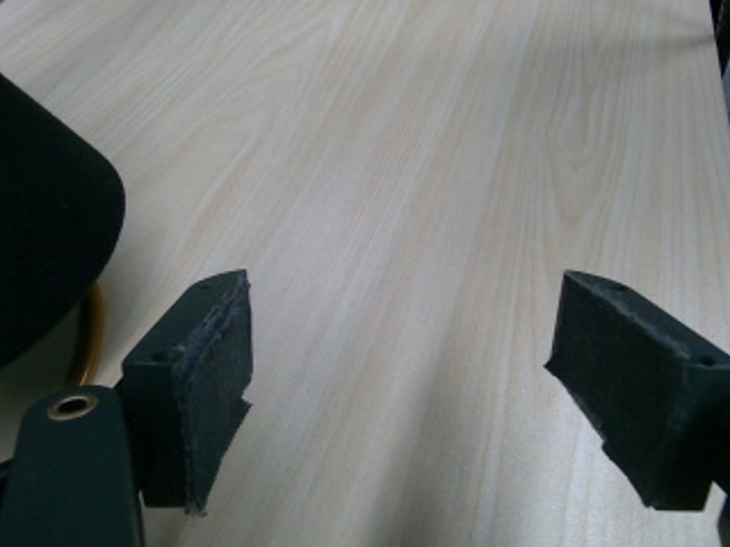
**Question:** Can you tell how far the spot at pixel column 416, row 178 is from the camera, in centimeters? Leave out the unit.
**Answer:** 23.3

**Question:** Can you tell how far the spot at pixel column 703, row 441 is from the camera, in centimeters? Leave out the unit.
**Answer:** 7.3

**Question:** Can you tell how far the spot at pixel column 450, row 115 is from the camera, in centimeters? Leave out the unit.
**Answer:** 26.1

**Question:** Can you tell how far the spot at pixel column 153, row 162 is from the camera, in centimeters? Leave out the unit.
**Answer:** 24.7

